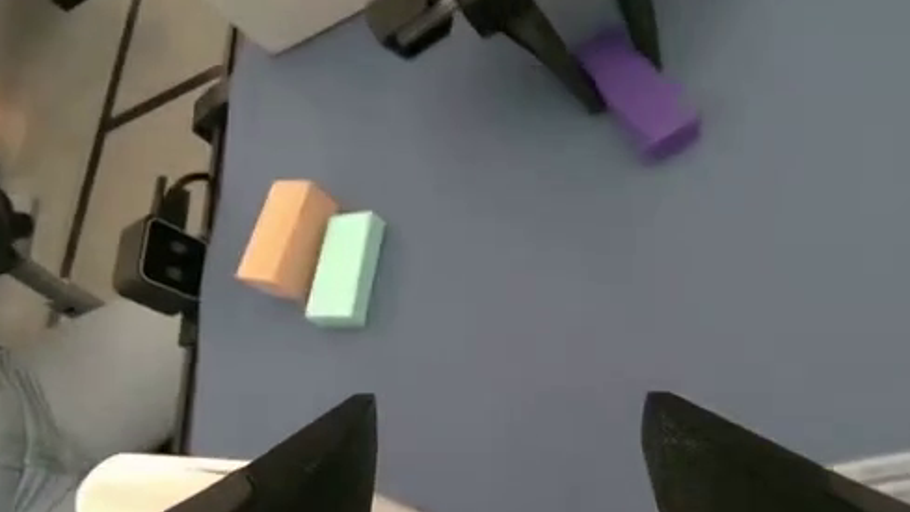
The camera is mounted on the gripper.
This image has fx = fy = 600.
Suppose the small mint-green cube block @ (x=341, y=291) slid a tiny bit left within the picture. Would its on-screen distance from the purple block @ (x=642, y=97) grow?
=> Yes
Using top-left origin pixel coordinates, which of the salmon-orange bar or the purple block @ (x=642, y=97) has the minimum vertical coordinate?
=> The purple block
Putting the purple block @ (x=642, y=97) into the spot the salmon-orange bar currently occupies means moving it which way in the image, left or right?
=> Left
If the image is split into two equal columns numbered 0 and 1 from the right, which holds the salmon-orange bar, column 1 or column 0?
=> Column 1
